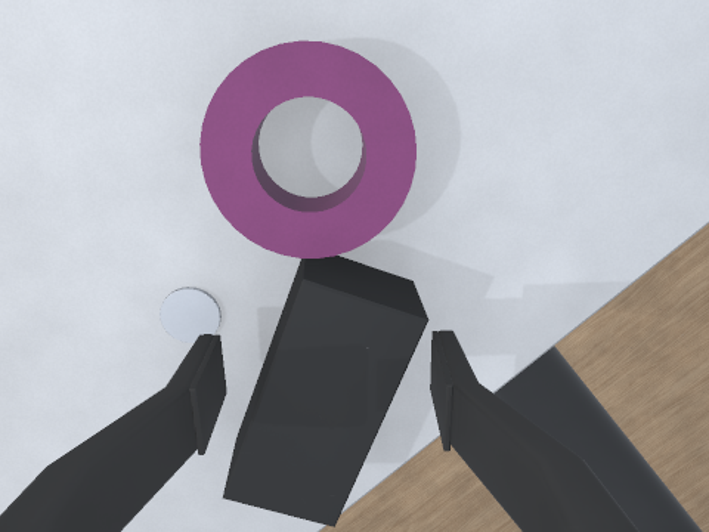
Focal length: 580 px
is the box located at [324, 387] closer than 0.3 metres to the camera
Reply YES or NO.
YES.

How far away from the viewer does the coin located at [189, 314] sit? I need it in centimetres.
19.3 centimetres.

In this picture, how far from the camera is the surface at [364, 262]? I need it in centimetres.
19.2 centimetres.

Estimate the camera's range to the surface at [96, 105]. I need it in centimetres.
17.1 centimetres.

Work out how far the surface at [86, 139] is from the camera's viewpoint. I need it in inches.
6.9 inches.

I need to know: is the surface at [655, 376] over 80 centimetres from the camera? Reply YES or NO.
YES.

